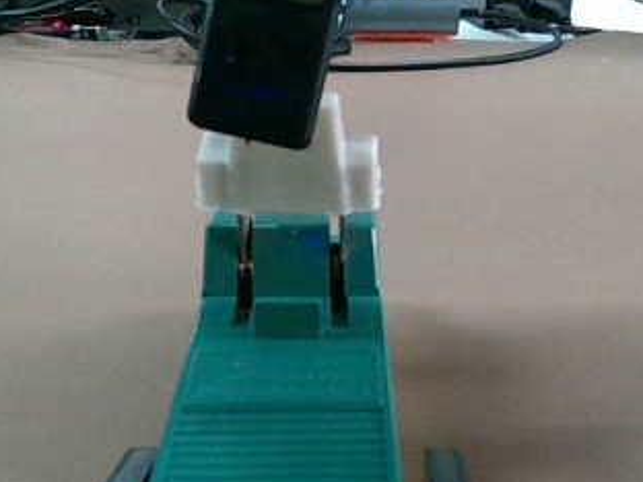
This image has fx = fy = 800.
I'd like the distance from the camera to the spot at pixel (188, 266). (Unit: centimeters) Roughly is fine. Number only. 28
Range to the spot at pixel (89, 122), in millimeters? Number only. 437
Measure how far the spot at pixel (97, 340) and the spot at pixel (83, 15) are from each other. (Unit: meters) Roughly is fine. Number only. 0.47
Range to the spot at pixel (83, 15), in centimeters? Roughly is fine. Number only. 64
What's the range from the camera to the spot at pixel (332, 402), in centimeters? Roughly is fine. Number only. 15
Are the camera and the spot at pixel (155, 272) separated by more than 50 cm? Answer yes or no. No.
